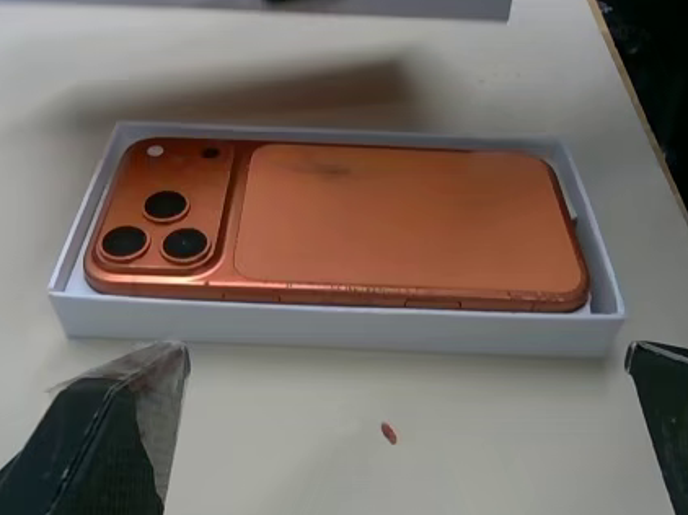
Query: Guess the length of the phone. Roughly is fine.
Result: 16 cm.
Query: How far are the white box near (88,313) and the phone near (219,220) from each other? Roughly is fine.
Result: 5 cm.
